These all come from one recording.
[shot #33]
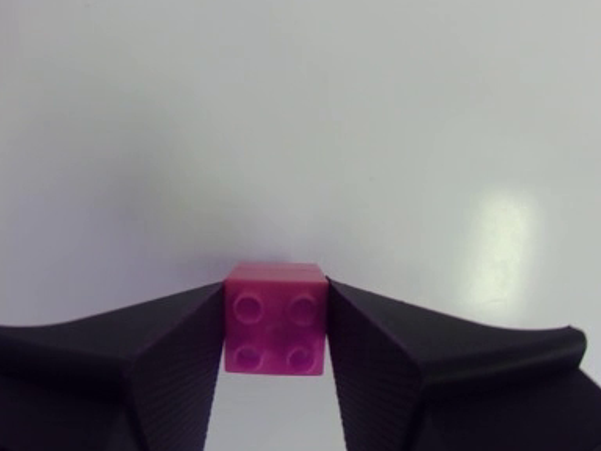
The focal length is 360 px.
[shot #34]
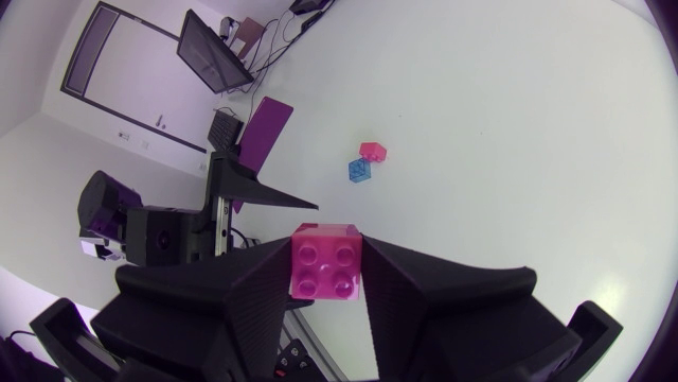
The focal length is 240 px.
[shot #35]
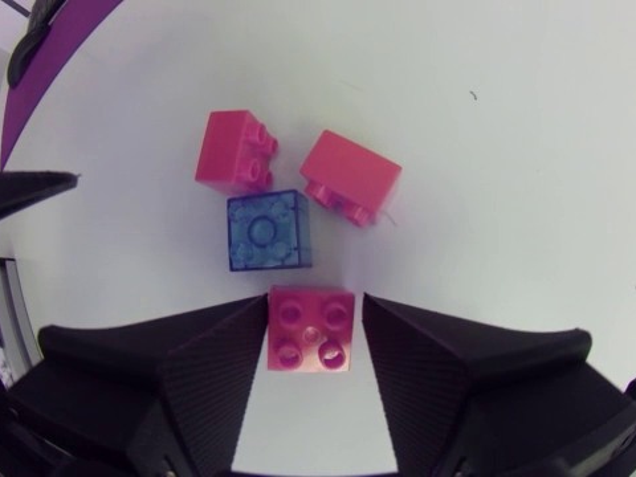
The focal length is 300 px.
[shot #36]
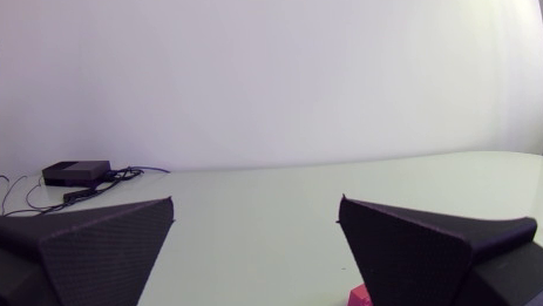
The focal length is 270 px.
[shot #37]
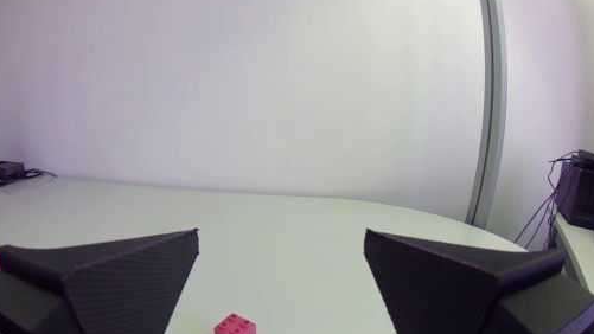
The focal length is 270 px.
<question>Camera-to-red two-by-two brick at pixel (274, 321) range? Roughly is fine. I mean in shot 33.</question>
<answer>Approximately 4 inches.</answer>
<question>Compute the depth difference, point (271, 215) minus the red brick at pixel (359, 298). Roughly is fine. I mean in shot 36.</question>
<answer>11 inches, approximately.</answer>
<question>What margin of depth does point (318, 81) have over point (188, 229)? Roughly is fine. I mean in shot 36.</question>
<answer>It's 11 inches farther away.</answer>
